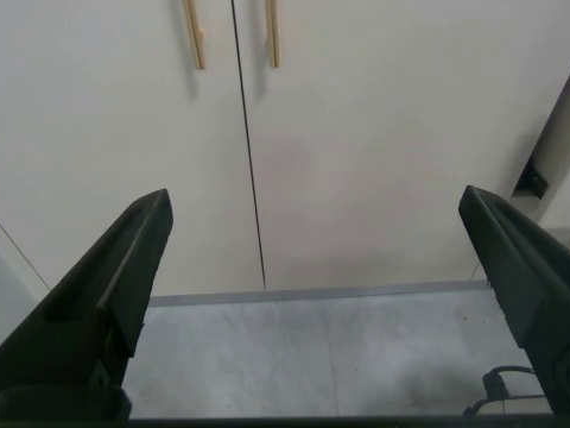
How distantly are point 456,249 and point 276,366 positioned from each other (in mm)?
394

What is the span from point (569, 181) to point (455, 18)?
305mm

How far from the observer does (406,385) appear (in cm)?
70.0

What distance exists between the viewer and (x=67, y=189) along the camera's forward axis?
53.2 centimetres

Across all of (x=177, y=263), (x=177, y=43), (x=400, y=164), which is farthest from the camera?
(x=177, y=263)

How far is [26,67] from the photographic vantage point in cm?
41.8

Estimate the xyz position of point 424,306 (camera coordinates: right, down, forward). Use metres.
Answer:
(0.298, 0.196, 0.819)

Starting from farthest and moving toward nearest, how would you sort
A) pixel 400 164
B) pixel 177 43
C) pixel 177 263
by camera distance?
1. pixel 177 263
2. pixel 400 164
3. pixel 177 43

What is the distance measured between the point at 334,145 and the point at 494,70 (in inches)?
8.13

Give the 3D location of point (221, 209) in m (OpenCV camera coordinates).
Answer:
(-0.094, -0.007, 0.570)

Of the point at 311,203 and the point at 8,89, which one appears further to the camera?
the point at 311,203

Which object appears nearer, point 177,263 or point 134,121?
point 134,121

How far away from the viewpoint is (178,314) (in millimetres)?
798

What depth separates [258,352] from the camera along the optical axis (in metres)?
0.742

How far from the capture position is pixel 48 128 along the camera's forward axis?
46.9 cm

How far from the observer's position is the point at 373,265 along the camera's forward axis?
687 millimetres

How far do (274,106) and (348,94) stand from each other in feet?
0.291

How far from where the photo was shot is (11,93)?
43.7 centimetres

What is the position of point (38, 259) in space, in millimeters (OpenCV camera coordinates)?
(-401, 74, 628)

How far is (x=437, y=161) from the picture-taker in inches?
21.07

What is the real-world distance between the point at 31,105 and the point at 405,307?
0.735m

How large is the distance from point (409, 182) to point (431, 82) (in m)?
0.151

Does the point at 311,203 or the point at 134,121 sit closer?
the point at 134,121
